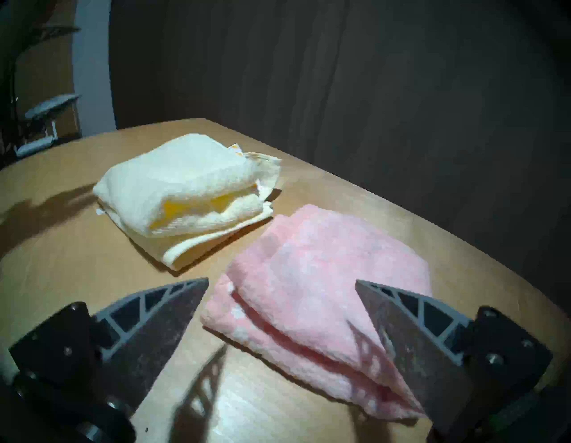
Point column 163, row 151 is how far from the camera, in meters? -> about 0.268 m
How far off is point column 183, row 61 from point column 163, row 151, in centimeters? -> about 171.4 cm
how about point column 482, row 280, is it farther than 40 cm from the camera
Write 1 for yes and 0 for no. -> 0
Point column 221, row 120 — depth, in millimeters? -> about 1411 mm
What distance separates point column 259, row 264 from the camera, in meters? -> about 0.145 m
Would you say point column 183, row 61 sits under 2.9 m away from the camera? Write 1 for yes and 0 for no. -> 1
